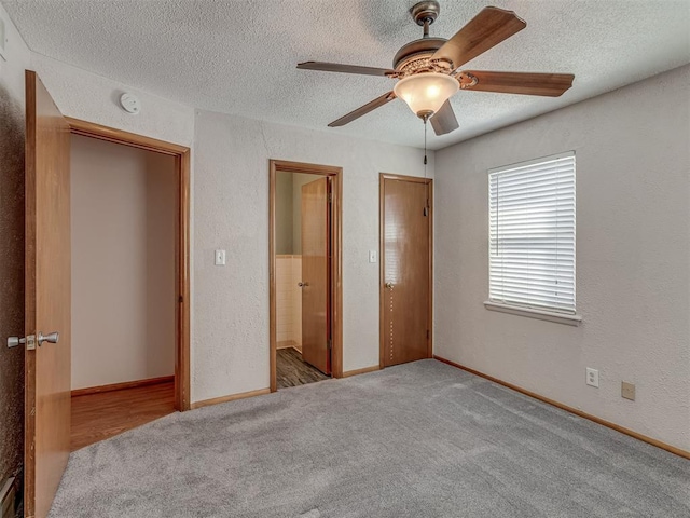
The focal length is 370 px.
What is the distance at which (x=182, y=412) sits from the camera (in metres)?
2.83

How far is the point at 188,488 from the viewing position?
1945mm

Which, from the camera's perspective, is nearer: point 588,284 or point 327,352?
point 588,284

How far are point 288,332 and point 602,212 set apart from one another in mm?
3649

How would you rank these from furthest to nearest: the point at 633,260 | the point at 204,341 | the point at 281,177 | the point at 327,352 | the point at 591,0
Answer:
the point at 281,177 → the point at 327,352 → the point at 204,341 → the point at 633,260 → the point at 591,0

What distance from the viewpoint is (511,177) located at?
10.9ft

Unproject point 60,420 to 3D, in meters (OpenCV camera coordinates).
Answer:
(-1.55, 0.88, 2.01)

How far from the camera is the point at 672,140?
2.27m

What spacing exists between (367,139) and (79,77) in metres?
2.36

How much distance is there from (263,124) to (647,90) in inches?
109

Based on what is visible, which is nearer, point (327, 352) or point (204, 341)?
point (204, 341)

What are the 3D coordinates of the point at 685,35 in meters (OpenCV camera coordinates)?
(1.75, -1.15, 1.89)

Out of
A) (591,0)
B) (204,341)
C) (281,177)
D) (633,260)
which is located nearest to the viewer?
(591,0)

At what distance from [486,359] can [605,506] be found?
5.88 feet

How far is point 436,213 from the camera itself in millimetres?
4168

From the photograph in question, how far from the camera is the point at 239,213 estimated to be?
10.1 feet

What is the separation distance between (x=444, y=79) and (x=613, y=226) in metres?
1.87

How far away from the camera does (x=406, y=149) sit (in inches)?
157

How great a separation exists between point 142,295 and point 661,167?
13.7 feet

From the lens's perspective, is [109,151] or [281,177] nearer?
[109,151]

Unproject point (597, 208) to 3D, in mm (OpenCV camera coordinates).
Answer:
(1825, -362, 2650)

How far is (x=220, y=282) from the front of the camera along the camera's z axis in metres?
3.01

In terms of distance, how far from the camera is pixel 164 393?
3270 millimetres
